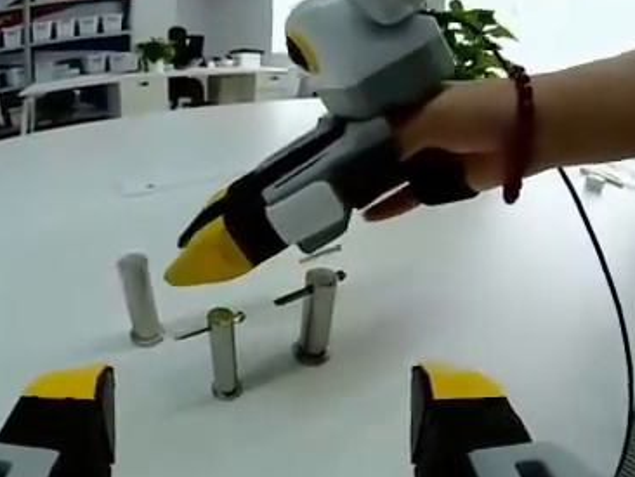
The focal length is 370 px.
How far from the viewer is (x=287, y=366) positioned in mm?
235

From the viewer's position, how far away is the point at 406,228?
1.427 ft

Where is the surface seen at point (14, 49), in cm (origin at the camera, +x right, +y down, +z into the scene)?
(-390.6, -248.3, 311.3)

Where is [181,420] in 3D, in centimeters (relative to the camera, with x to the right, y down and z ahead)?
(-7.4, 10.8, 18.5)

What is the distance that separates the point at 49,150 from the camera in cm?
61.7

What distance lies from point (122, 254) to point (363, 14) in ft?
1.001

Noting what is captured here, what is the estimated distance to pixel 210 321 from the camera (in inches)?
6.99

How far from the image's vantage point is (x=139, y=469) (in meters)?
0.150

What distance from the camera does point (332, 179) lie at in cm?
16.5

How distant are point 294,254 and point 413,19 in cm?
25.5

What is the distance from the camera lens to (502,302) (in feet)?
1.035

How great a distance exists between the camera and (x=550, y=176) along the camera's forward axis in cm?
75.3

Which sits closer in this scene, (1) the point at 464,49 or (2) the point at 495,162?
(2) the point at 495,162

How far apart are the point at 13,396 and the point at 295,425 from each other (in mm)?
183

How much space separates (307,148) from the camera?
0.208 m

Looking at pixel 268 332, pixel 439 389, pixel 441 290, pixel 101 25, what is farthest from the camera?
pixel 101 25

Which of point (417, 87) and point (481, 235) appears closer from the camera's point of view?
point (417, 87)

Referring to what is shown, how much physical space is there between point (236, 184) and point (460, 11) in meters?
0.804

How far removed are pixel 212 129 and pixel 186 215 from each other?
1.542ft

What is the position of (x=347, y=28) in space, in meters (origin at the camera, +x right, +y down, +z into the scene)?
(0.017, -0.093, 0.146)

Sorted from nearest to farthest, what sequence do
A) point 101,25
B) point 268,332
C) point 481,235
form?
1. point 268,332
2. point 481,235
3. point 101,25

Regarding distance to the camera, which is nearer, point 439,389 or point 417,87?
point 439,389

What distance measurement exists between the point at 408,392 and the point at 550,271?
26.8cm
